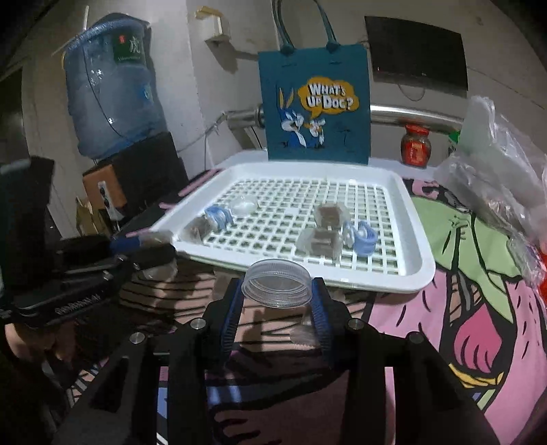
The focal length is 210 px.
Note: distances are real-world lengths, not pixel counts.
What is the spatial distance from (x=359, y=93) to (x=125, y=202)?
584 millimetres

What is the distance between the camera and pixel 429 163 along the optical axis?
435 millimetres

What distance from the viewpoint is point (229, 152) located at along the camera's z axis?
2.111 feet

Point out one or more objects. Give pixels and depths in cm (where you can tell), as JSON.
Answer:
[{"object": "water bottle", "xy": [109, 85]}, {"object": "tray", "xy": [420, 239], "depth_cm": 16.7}, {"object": "clear plastic jar", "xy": [278, 283]}]

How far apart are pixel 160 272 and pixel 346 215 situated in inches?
7.95

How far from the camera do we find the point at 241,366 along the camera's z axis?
0.13 metres

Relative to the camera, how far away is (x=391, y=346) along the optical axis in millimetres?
65

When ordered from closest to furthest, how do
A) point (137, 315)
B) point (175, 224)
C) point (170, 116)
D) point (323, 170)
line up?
point (137, 315)
point (175, 224)
point (323, 170)
point (170, 116)

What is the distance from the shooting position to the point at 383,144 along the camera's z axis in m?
1.32

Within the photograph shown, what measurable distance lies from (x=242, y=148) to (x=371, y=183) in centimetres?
51.8

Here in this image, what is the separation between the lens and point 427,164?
42.9 centimetres

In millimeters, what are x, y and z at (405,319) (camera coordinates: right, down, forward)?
(110, 75, 139)

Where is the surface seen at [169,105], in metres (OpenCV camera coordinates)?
(-0.320, -0.378, 0.497)

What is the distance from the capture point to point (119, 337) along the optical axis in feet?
0.48

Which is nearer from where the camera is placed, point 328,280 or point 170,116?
point 328,280

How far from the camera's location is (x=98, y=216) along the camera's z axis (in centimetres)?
69.4

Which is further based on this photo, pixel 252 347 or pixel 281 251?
pixel 281 251

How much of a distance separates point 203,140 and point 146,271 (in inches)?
19.58
